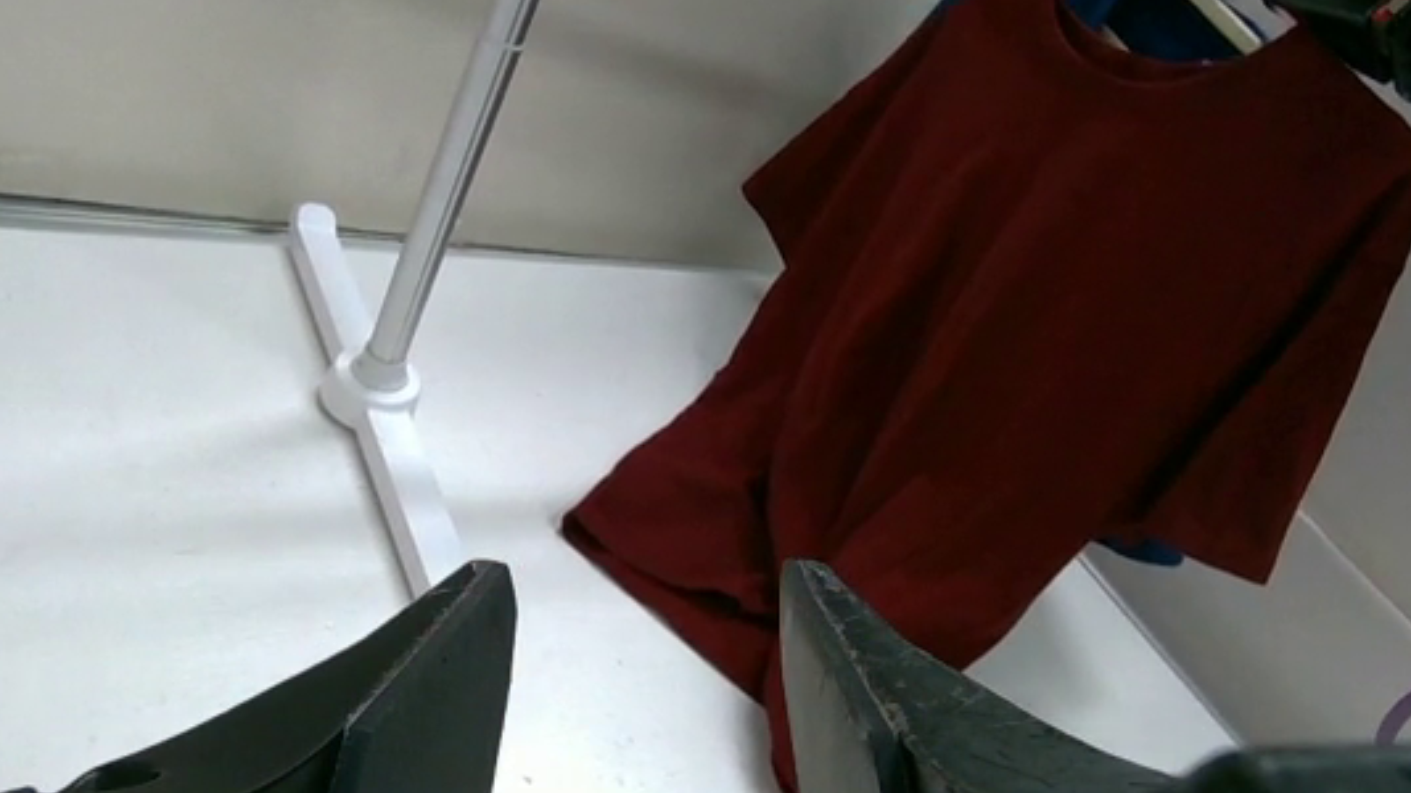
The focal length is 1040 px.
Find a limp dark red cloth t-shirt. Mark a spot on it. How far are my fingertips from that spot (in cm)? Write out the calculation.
Where the fingertips would meet: pixel (640, 577), depth ~ 14.9 cm
Limp dark red cloth t-shirt: pixel (941, 411), depth ~ 67.1 cm
Ahead = object depth - fingertip depth = 67.1 - 14.9 = 52.2 cm
Right of the fingertips ~ 17.5 cm
Down from the fingertips ~ -5.1 cm
Total distance = sqrt(ahead**2 + right**2 + down**2) = sqrt(52.2**2 + 17.5**2 + (-5.1)**2) = 55.3 cm
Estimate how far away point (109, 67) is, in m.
0.642
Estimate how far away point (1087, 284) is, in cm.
61.3
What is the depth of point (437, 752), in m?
0.104
